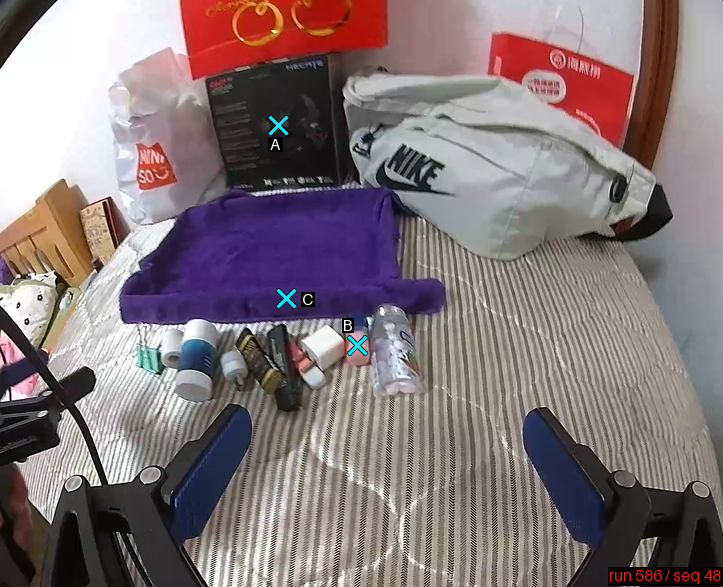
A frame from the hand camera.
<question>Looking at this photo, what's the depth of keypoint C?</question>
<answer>29.6 cm</answer>
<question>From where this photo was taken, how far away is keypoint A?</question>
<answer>44.4 cm</answer>
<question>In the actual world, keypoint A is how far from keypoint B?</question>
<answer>38.2 cm</answer>
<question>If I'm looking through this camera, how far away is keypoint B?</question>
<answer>26.2 cm</answer>
